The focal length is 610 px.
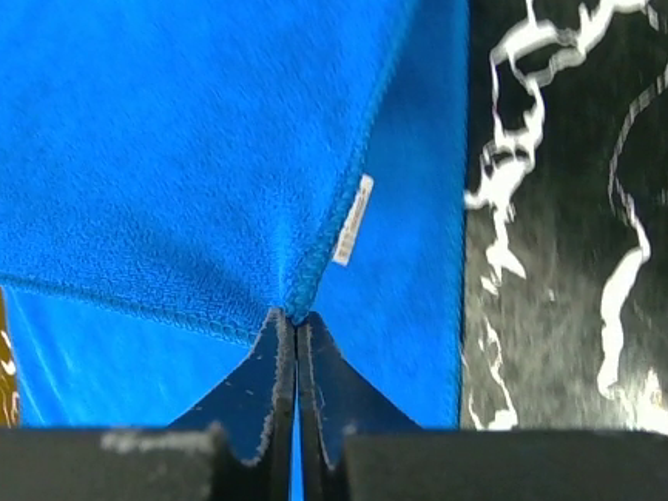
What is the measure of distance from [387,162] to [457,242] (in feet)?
0.125

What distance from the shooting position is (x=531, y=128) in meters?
0.196

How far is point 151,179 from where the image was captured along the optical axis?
20.8cm

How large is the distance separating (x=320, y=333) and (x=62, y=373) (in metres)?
0.291

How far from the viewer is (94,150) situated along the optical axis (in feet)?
0.742

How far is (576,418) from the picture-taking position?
0.208m

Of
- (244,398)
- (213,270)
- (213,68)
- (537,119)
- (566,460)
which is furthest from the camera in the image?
(213,68)

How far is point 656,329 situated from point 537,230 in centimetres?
4.6

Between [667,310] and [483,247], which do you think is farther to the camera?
[483,247]

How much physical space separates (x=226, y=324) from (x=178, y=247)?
0.121ft

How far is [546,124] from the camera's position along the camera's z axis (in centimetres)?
19.3

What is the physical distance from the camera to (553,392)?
21.0cm

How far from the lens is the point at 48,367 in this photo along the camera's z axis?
363 mm

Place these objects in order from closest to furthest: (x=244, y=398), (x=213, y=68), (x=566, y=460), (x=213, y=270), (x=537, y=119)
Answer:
(x=566, y=460) < (x=244, y=398) < (x=213, y=270) < (x=537, y=119) < (x=213, y=68)

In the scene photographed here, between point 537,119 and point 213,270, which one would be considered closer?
point 213,270

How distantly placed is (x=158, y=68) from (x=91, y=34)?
0.048 m

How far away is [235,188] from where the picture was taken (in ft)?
0.631

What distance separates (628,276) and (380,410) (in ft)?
0.445

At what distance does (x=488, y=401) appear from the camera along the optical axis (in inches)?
8.77

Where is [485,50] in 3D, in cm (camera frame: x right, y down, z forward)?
(4.9, -6.5, 19.8)

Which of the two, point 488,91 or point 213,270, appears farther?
point 488,91

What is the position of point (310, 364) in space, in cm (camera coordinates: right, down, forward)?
(-0.4, 2.0, 10.5)

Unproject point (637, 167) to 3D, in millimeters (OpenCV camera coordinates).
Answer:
(90, -25, 183)
